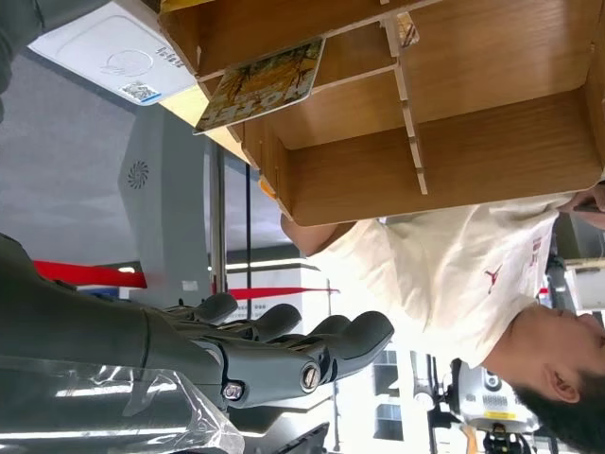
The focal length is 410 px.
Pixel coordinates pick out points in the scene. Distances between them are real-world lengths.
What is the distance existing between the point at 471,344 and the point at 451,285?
128 millimetres

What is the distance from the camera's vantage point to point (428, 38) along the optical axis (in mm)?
242

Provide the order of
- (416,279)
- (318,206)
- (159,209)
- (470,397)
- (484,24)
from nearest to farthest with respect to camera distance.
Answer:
(484,24) < (318,206) < (416,279) < (159,209) < (470,397)

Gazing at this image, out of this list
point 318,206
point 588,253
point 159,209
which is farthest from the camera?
point 588,253

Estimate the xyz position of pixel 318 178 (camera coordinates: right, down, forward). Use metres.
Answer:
(0.011, -0.036, 0.308)

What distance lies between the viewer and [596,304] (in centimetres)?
247.8

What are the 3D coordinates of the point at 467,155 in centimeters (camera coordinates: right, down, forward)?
(10.8, -4.7, 27.9)

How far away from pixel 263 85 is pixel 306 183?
13.4 centimetres

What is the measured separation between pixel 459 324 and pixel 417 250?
0.157m

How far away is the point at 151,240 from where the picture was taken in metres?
1.143

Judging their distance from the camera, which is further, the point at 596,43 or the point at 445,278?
the point at 445,278

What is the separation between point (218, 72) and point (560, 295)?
1.895 metres

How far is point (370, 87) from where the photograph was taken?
26.9 centimetres

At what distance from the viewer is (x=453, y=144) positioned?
0.285 metres

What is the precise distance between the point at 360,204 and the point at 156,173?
3.317 ft

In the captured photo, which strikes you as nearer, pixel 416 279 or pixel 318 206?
pixel 318 206

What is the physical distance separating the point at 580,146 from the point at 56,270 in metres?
0.997

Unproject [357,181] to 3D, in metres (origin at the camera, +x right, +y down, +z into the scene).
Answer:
(0.039, -0.033, 0.297)

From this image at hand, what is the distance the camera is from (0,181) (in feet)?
8.332

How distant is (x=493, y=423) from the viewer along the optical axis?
5.514ft

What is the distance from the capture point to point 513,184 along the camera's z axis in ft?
0.867

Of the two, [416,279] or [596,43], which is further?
[416,279]

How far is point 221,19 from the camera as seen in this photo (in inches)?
8.34
